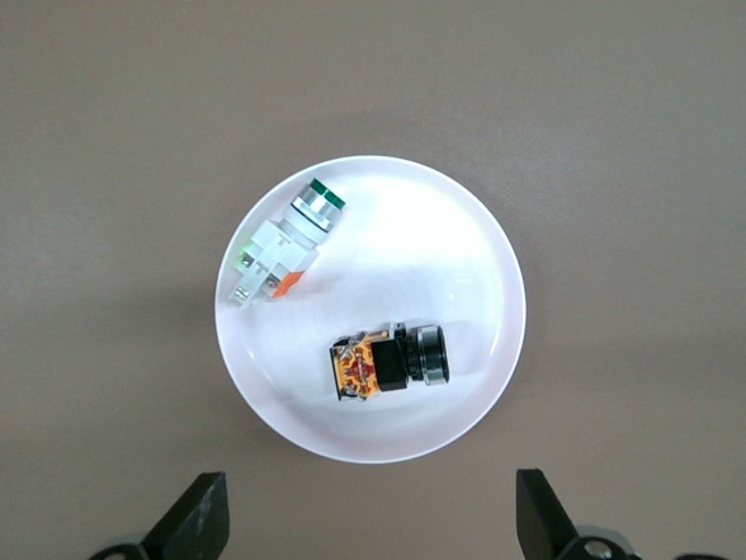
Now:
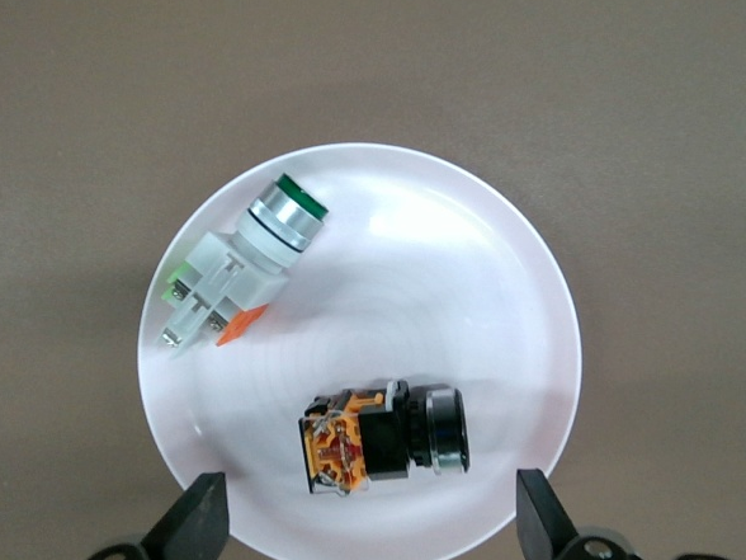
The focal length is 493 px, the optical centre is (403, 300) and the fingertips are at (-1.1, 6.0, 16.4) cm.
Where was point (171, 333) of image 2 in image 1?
[242, 289]
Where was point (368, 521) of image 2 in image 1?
[380, 424]
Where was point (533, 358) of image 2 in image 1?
[493, 304]
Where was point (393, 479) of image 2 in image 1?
[397, 389]
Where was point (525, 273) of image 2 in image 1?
[486, 243]
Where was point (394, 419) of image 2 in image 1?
[395, 345]
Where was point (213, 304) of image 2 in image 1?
[270, 268]
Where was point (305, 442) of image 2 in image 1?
[334, 364]
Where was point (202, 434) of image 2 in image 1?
[260, 366]
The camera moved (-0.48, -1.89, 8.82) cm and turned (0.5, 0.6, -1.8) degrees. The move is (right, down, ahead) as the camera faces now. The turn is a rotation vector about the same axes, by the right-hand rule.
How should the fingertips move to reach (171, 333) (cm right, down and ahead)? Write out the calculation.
Match in image 1: (242, 289)
Lens distortion: small
Corrected for the turn = (242, 289) rotated by (-0.5, -0.6, 1.8) degrees = (237, 288)
Parallax in x = 237 - 171 = 66 px
Pixels from centre = 237 - 403 = -166 px
Depth = (focal length * move right - pixels from centre * move ahead) / parallax = (493 * (-0.48) - (-166) * 8.82) / 66 = (-236.64 - (-1464.12)) / 66 = 1227.48 / 66 = 18.6 cm
Right of the camera = (x - centre x) * depth / focal length = (171 - 403) * 18.6 / 493 = -8.8 cm
Down from the camera = (y - centre y) * depth / focal length = (333 - 300) * 18.6 / 493 = 1.2 cm
Offset = (right, down, depth) - fingertips = (-8.8, 1.2, 18.6) - (-1.1, 6.0, 16.4) = (-7.7, -4.8, 2.2) cm
Would the fingertips close on that exact spot? no
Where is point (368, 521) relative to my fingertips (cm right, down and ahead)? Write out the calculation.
Match in image 1: (380, 424)
Lens distortion: small
Corrected for the turn = (380, 424) rotated by (-0.5, -0.6, 1.8) degrees = (371, 428)
Parallax in y = 428 - 521 = -93 px
Pixels from centre = 428 - 300 = 128 px
Depth = (focal length * move down - pixels from centre * move ahead) / parallax = (493 * (-1.89) - 128 * 8.82) / (-93) = (-931.77 - 1128.96) / (-93) = -2060.73 / (-93) = 22.2 cm
Right of the camera = (x - centre x) * depth / focal length = (368 - 403) * 22.2 / 493 = -1.6 cm
Down from the camera = (y - centre y) * depth / focal length = (521 - 300) * 22.2 / 493 = 10.0 cm
Offset = (right, down, depth) - fingertips = (-1.6, 10.0, 22.2) - (-1.1, 6.0, 16.4) = (-0.5, 4.0, 5.8) cm
Would the fingertips close on that exact spot? no
